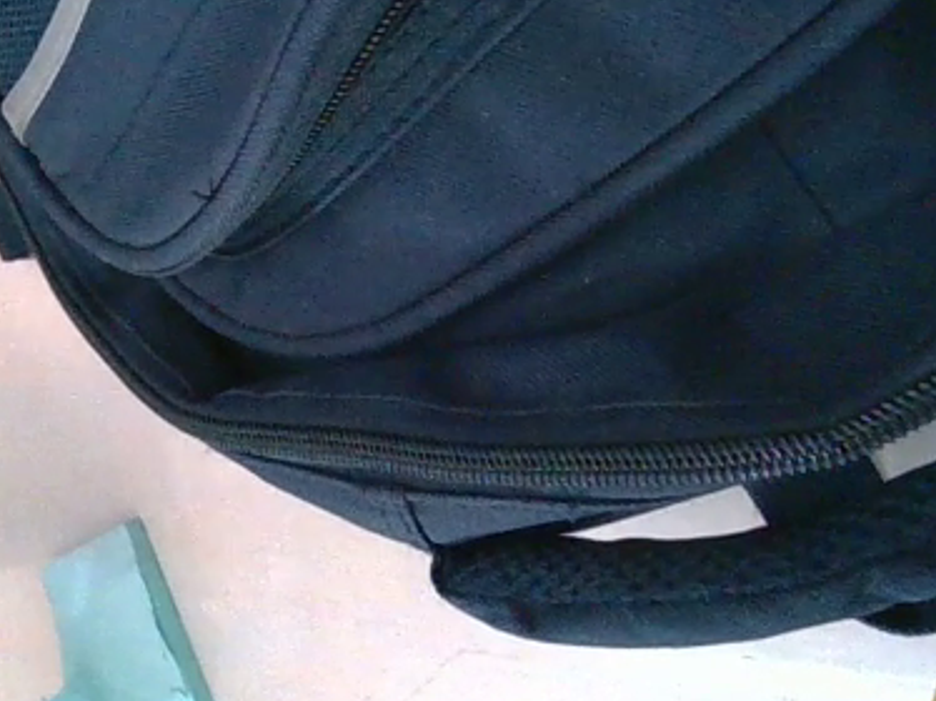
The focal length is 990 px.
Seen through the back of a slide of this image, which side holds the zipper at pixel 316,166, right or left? right
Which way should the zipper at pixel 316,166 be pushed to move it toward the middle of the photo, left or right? right
